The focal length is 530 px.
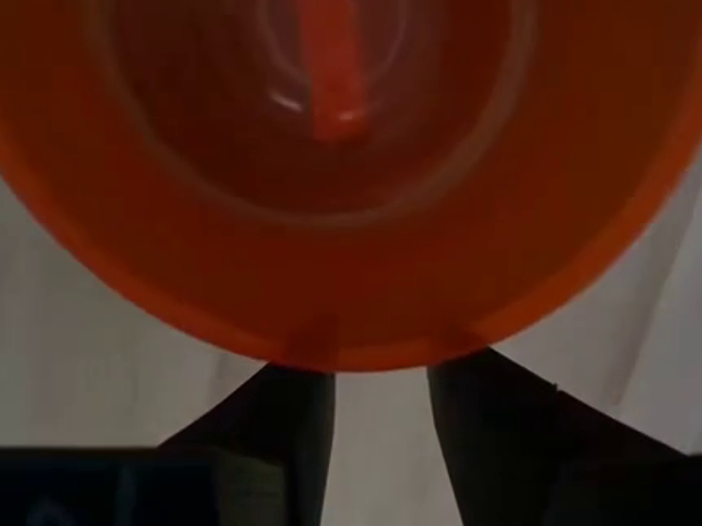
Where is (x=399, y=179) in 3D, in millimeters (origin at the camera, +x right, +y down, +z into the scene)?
(11, -19, 123)

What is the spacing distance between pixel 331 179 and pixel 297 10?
0.118 feet

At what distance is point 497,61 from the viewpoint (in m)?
0.120

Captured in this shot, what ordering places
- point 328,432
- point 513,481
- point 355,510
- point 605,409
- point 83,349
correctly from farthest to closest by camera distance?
1. point 605,409
2. point 355,510
3. point 83,349
4. point 328,432
5. point 513,481

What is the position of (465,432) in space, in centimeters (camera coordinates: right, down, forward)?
(1.8, 2.7, 8.4)

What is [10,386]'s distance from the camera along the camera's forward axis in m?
0.113

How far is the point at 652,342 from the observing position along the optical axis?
0.582 ft

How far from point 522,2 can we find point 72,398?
134 mm

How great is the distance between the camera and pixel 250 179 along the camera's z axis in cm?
11.5

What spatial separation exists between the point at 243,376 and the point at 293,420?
68 millimetres

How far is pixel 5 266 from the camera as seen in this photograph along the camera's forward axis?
106mm

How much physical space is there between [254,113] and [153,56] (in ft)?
0.075

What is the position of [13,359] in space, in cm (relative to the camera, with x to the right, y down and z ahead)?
(-7.3, 2.1, 11.1)

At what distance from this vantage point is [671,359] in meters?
0.183

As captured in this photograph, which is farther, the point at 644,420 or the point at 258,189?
the point at 644,420

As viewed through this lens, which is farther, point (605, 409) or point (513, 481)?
point (605, 409)

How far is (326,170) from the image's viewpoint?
119mm

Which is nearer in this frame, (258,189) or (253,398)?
(253,398)

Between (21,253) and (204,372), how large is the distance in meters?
0.047

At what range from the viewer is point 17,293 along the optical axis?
0.354ft

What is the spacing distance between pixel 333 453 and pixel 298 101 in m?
0.094

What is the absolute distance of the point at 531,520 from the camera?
0.205 feet

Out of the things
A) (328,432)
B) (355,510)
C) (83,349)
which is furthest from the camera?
(355,510)
